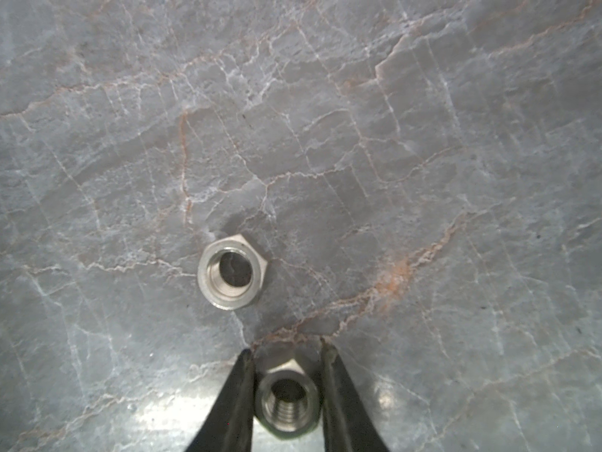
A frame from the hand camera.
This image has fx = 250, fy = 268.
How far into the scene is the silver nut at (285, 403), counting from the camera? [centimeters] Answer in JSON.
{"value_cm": 9.6}

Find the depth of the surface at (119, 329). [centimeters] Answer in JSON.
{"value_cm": 10.1}

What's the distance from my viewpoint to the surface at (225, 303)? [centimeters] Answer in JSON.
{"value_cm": 8.8}

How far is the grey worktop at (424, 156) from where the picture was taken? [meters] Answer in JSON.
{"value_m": 0.098}

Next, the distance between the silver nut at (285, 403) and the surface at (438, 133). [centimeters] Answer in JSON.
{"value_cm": 11.0}

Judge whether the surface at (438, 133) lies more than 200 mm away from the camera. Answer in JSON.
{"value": false}

